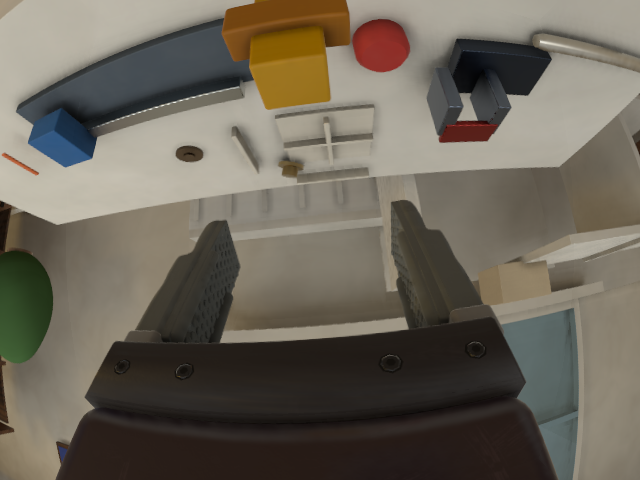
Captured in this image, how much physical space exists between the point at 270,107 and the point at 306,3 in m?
0.056

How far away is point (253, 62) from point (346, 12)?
0.157 ft

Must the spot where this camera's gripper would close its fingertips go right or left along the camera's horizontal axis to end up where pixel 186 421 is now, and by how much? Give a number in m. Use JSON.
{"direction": "left", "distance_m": 0.021}

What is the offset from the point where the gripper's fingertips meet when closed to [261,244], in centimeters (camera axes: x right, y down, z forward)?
(-33.4, 2.8, 169.9)

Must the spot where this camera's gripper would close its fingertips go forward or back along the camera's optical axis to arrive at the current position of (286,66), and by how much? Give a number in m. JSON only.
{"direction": "back", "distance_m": 0.028}

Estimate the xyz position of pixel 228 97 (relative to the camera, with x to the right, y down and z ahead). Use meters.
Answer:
(-0.104, -0.162, 0.333)

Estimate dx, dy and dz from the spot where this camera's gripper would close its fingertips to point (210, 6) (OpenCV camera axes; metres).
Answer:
(-0.099, -0.219, 0.085)

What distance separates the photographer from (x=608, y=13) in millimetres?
203

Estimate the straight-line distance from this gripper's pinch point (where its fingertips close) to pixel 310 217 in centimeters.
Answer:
127.2

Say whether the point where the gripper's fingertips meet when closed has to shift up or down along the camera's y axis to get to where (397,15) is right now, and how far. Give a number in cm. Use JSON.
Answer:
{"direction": "up", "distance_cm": 22.7}

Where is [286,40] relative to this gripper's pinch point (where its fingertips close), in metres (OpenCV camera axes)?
(-0.011, -0.087, -0.028)

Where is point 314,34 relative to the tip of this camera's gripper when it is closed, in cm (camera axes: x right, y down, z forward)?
(0.2, -9.0, -2.9)

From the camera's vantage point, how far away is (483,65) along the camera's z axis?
12.14 inches

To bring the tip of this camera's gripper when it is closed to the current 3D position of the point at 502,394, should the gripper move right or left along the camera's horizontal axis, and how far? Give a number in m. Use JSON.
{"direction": "right", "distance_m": 0.039}

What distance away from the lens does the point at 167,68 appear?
0.960 ft

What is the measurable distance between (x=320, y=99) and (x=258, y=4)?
59 millimetres

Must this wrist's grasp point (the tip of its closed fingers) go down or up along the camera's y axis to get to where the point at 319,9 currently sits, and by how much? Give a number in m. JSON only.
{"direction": "up", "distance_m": 0.103}

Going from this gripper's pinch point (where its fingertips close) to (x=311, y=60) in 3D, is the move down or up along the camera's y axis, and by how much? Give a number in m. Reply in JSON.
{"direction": "up", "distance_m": 0.074}

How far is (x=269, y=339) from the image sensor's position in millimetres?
1443

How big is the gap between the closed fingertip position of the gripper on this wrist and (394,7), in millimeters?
264
